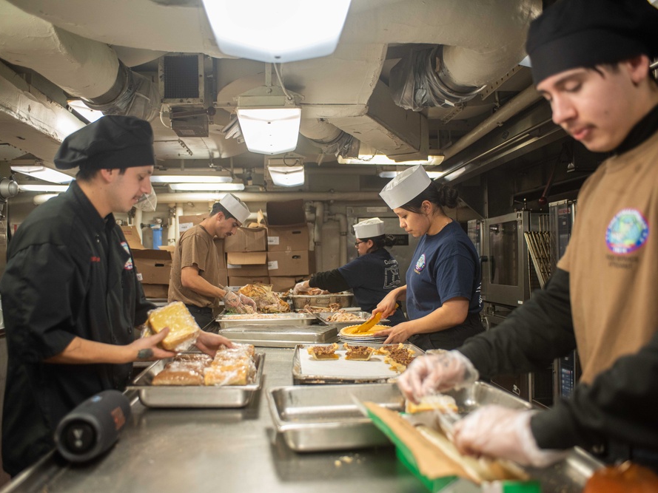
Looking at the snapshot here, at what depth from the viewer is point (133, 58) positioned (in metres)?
3.06

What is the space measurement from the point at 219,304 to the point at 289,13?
3.71 metres

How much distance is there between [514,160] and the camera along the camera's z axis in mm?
5856

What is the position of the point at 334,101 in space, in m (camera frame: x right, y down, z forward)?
(0.03, -0.98, 3.04)

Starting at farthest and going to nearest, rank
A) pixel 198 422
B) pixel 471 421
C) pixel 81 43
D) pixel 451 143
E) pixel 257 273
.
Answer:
pixel 257 273 > pixel 451 143 > pixel 81 43 > pixel 198 422 > pixel 471 421

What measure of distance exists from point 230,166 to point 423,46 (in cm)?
465

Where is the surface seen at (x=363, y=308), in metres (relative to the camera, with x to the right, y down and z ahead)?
(0.34, 0.61, 4.39)

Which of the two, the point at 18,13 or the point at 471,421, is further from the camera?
the point at 18,13

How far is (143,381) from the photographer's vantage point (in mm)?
1612

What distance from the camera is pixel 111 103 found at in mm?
2934

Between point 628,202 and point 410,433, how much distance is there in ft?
2.35

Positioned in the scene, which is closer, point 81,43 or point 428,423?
point 428,423

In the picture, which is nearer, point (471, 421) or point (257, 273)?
point (471, 421)

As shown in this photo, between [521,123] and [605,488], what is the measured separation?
145 inches

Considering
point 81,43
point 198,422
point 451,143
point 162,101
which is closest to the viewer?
point 198,422

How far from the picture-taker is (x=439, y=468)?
870mm

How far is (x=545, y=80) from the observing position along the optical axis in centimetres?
110

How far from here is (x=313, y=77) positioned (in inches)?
106

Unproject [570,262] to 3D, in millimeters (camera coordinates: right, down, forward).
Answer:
(672, 45, 1275)

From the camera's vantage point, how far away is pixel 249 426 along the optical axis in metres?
1.39

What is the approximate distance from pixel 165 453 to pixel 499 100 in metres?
4.34

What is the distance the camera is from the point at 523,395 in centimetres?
455

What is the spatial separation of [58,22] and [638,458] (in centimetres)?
252
